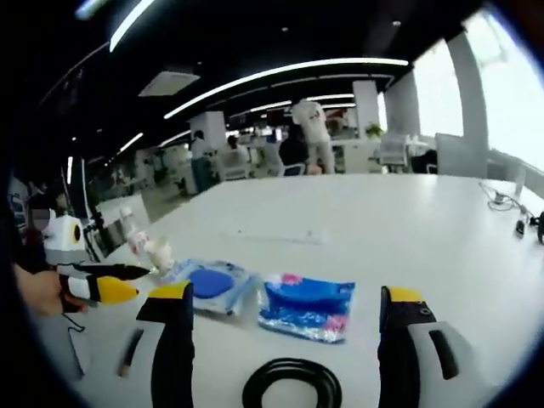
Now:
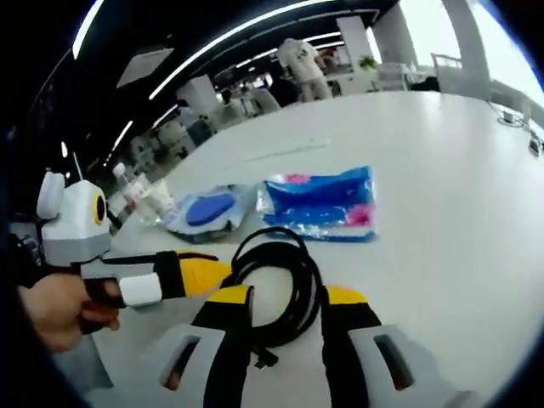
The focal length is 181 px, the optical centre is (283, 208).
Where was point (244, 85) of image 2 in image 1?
[254, 130]
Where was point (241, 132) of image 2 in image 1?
[244, 193]
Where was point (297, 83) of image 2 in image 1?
[304, 142]
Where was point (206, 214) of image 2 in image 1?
[207, 291]
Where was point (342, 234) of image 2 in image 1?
[320, 336]
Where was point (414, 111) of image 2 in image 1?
[409, 205]
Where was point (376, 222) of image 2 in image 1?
[349, 329]
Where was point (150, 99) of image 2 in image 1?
[164, 118]
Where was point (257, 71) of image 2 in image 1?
[269, 122]
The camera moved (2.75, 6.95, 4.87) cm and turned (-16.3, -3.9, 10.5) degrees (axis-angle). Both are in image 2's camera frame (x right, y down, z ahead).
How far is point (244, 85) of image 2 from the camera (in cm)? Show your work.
Same point in image 1: (254, 130)
Lens distortion: too large to triangulate
Depth ≈ 291.8 cm
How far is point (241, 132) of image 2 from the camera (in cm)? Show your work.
Same point in image 1: (244, 193)
Lens distortion: too large to triangulate
Depth ≈ 74.9 cm
